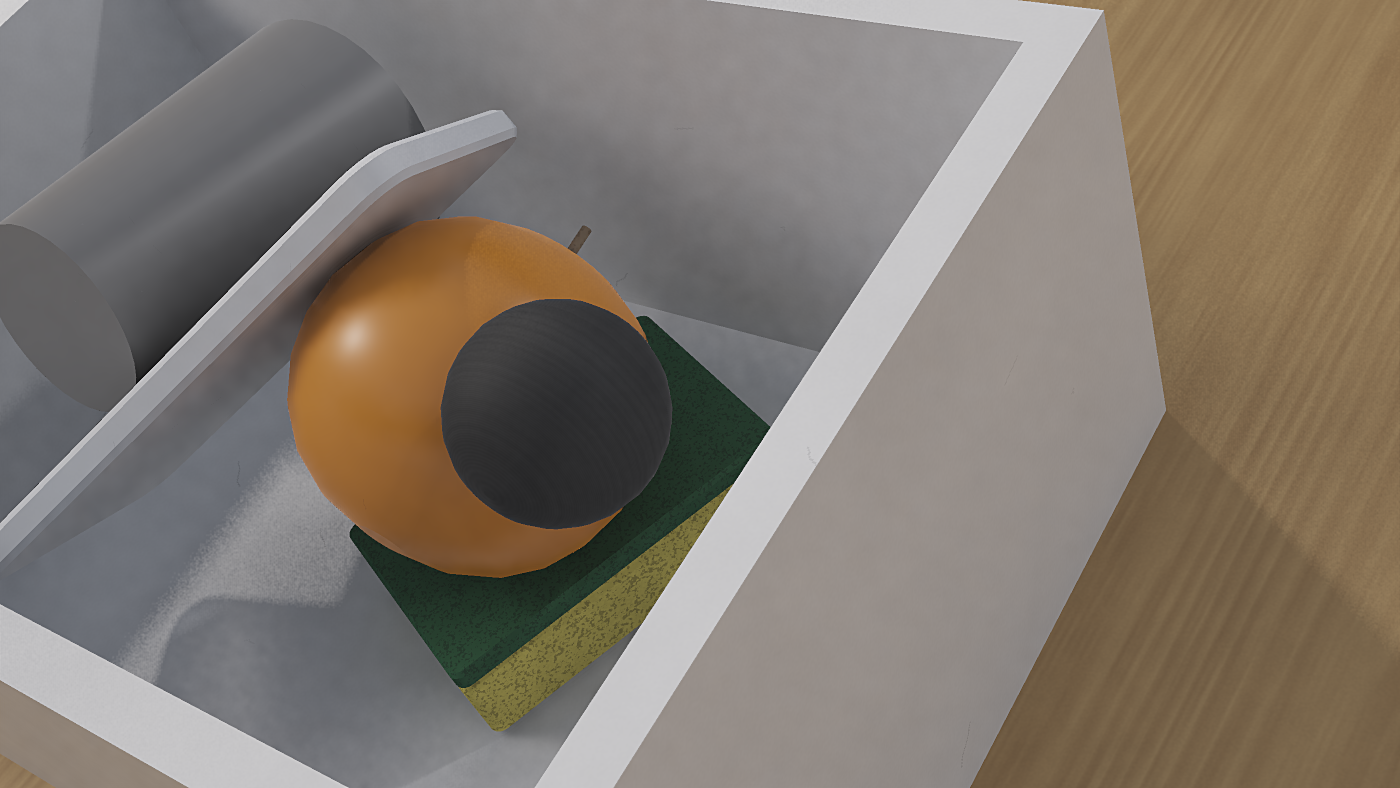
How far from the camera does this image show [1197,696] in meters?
0.347

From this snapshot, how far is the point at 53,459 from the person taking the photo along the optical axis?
48.7cm

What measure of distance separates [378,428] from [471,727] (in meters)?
0.098

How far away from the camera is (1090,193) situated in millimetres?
325

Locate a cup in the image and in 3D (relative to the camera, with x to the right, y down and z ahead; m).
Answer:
(187, 204), at (-0.112, -0.042, 0.364)

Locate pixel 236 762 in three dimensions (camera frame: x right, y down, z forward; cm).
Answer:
(-7.2, 5.7, 25.8)

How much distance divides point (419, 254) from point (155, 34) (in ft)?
0.621

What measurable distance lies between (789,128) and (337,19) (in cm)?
14.0

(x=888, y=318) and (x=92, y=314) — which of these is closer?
(x=888, y=318)

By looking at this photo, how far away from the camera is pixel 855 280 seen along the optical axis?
0.402 m

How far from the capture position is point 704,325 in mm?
457

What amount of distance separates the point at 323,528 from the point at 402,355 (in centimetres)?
13.9

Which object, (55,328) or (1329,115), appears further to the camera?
(1329,115)

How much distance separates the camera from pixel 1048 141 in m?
0.303

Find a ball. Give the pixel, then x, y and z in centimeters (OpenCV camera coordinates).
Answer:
(556, 413), at (-2.5, 0.3, 28.7)

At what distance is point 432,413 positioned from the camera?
1.069 feet

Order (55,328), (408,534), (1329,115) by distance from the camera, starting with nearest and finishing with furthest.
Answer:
(408,534), (55,328), (1329,115)

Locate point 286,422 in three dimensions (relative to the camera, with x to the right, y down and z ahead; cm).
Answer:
(-12.1, 0.8, 48.4)

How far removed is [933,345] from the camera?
284 millimetres
